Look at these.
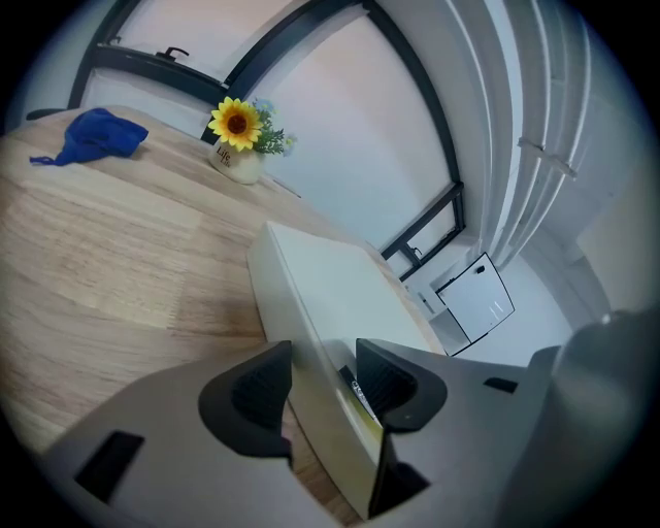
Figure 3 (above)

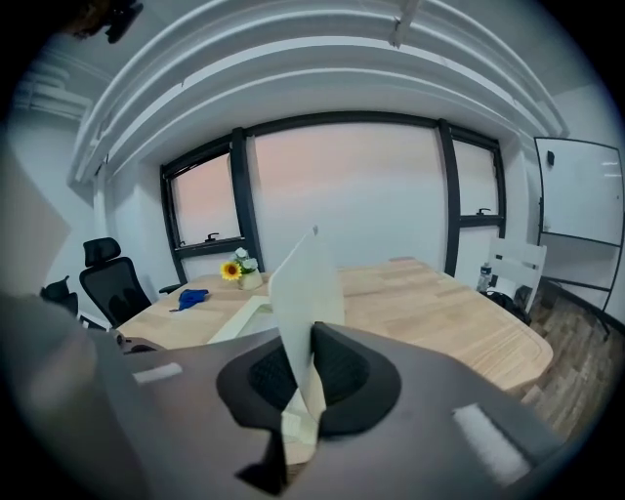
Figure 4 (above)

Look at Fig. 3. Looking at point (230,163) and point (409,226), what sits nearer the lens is point (230,163).
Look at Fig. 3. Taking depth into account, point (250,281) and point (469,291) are 257.8 cm apart.
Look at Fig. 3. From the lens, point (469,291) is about 167.3 cm away.
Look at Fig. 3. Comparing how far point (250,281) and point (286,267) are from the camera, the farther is point (250,281).
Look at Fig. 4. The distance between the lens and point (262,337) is 8.1 cm.
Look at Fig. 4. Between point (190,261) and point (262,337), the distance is 157.5 cm.
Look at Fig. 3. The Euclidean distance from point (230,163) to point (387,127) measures 96.1 cm.
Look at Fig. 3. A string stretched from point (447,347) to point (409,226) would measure 213.9 cm.
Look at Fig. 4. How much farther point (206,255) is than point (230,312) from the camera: 68.9 cm.
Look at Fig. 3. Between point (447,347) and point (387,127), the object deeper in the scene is point (447,347).
